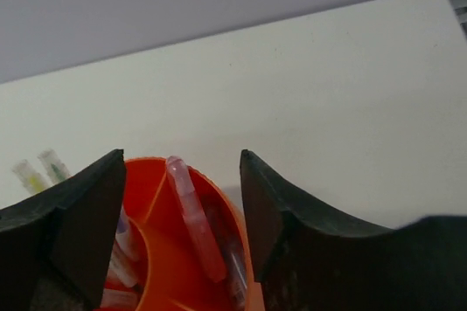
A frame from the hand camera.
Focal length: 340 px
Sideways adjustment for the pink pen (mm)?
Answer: right 7 millimetres
